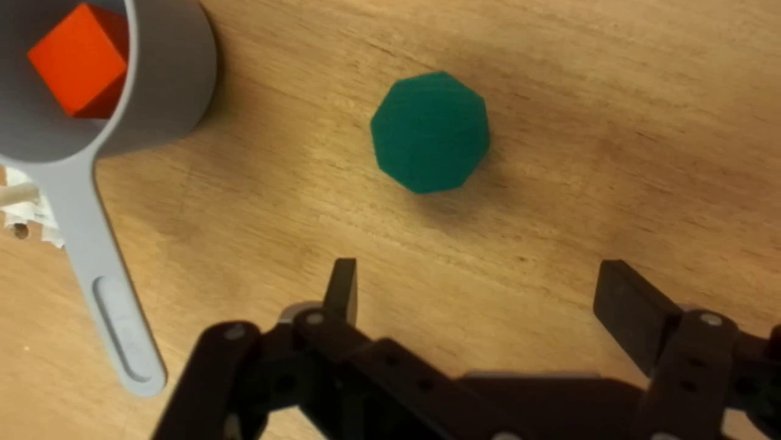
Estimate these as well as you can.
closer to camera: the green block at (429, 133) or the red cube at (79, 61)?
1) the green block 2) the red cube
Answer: 1
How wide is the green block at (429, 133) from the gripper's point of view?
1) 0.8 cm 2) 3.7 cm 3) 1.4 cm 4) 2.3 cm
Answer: 2
